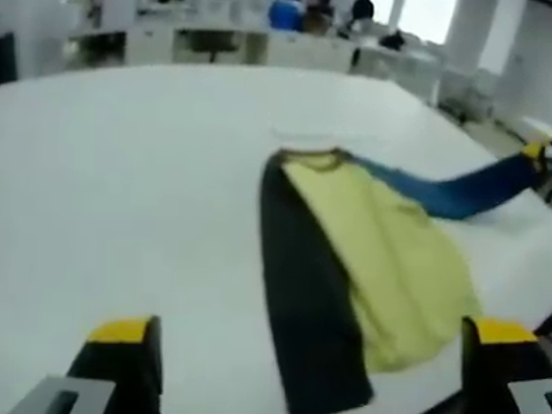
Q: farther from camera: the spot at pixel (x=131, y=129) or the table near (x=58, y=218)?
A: spot at pixel (x=131, y=129)
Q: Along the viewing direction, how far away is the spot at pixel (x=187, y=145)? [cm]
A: 57.1
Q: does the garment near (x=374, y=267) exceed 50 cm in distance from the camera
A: No
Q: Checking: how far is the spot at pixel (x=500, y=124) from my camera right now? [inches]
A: 160.9
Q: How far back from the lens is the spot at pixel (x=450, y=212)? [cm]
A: 50.4
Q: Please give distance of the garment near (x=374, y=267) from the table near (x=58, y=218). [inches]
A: 18.4
